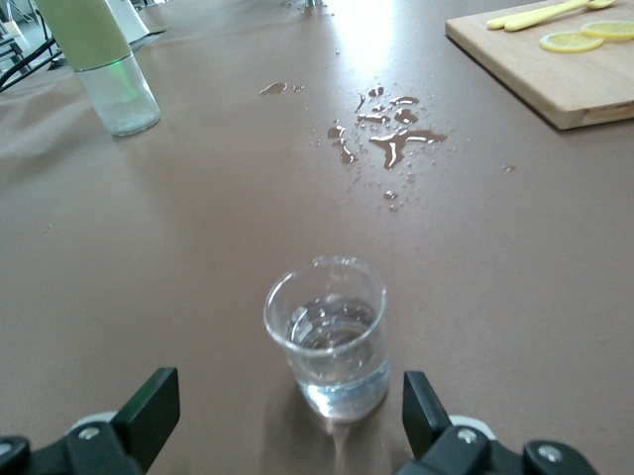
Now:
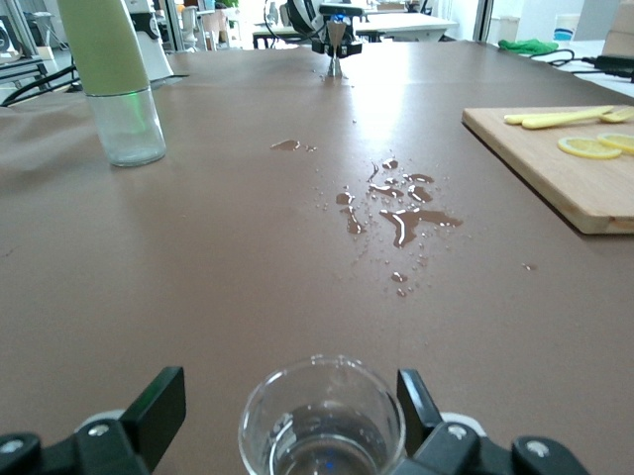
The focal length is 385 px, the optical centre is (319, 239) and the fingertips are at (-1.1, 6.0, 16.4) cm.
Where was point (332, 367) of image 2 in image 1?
[330, 266]
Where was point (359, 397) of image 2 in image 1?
[354, 287]
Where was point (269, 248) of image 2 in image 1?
[272, 189]
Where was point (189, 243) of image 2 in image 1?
[200, 196]
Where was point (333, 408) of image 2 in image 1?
[338, 301]
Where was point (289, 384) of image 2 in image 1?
[299, 284]
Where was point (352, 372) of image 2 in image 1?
[346, 268]
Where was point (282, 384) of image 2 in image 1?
[293, 284]
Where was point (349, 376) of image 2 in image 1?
[345, 272]
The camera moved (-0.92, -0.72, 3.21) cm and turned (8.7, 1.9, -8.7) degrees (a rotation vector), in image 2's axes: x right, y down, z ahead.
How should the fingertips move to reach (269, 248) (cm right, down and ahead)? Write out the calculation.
Match in image 1: (272, 189)
Lens distortion: small
Corrected for the turn = (272, 189) rotated by (-8.7, -1.9, 8.7) degrees = (263, 240)
Shift in y = 240 - 248 = -8 px, too small to triangulate
Depth by eye ~ 30.0 cm
Right of the camera = (x - centre x) * depth / focal length = (269 - 319) * 30.0 / 385 = -3.9 cm
Down from the camera = (y - centre y) * depth / focal length = (248 - 239) * 30.0 / 385 = 0.7 cm
From the fingertips = (right, down, depth) - fingertips = (-3.9, 0.7, 30.0) - (-1.1, 6.0, 16.4) = (-2.8, -5.3, 13.6) cm
If I closed now, would that point be between the fingertips? no
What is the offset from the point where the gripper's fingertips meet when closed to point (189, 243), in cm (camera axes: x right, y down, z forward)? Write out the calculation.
Match in image 1: (200, 196)
Lens distortion: small
Corrected for the turn = (200, 196) rotated by (-8.7, -1.9, 8.7) degrees = (191, 236)
Shift in y = 236 - 243 = -7 px, too small to triangulate
Depth by eye ~ 31.0 cm
Right of the camera = (x - centre x) * depth / focal length = (189 - 319) * 31.0 / 385 = -10.5 cm
Down from the camera = (y - centre y) * depth / focal length = (243 - 239) * 31.0 / 385 = 0.3 cm
From the fingertips = (right, down, depth) - fingertips = (-10.5, 0.3, 31.0) - (-1.1, 6.0, 16.4) = (-9.4, -5.7, 14.6) cm
If I closed now, would that point be between the fingertips? no
